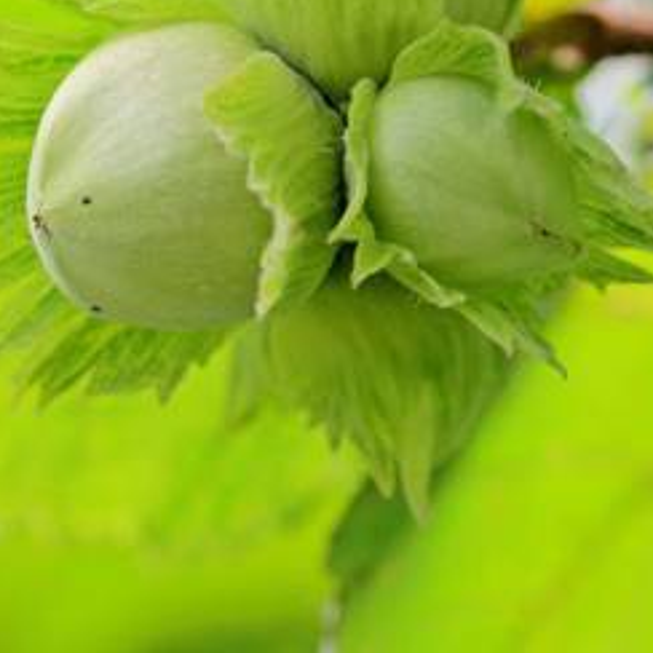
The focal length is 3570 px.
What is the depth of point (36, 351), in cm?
21.0
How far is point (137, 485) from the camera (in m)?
0.256
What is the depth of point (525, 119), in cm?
20.1
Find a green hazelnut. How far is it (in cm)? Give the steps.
Position in the image: (148, 185)
Opposite edges: (137, 33), (159, 327)
Span in the image = √((159 − 137)² + (327 − 33)²) = 295 px
Real span ≈ 1.6 cm
Depth = focal length × real span / span in the image = 3570 × 1.6 / 295 = 19.4 cm
